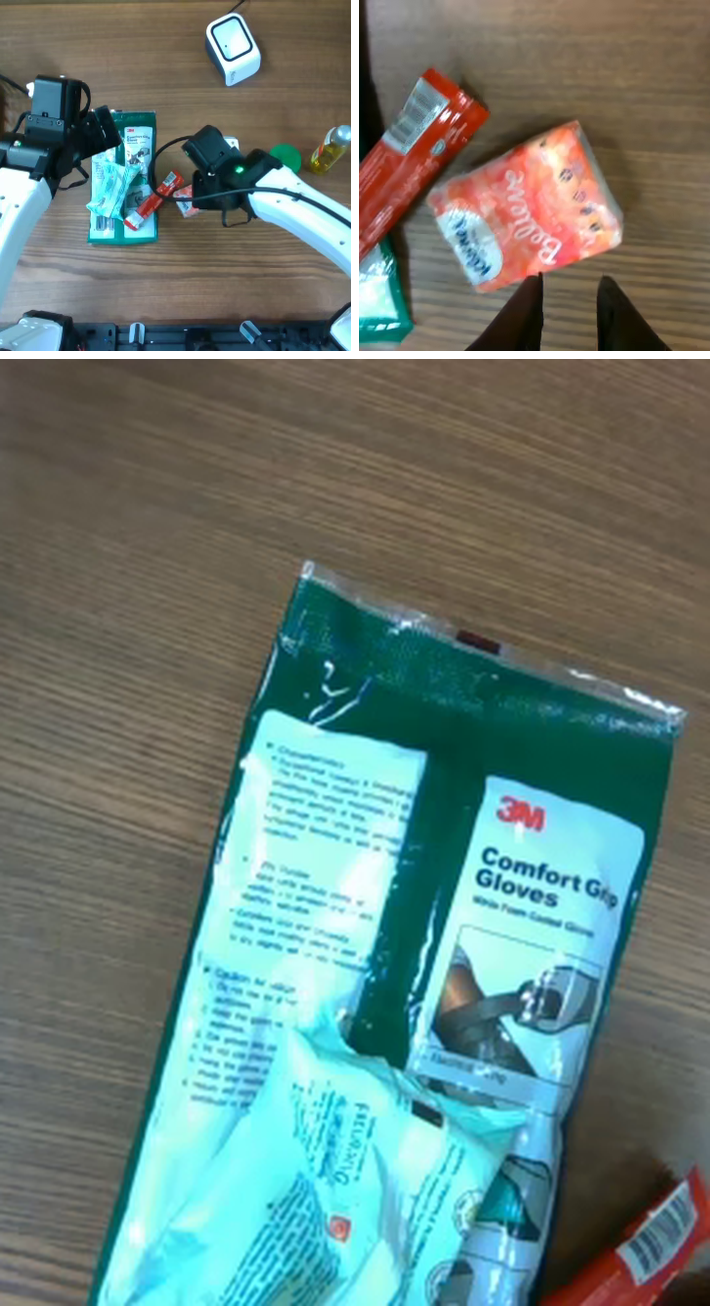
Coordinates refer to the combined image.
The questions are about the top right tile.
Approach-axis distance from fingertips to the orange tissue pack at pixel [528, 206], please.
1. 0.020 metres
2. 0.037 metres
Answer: 2
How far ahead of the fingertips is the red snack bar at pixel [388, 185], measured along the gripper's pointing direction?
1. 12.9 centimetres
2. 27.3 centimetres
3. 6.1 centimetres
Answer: 3
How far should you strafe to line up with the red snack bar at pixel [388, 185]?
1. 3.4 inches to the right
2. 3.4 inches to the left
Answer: 2
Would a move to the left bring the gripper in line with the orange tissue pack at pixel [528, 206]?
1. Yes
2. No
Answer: 1
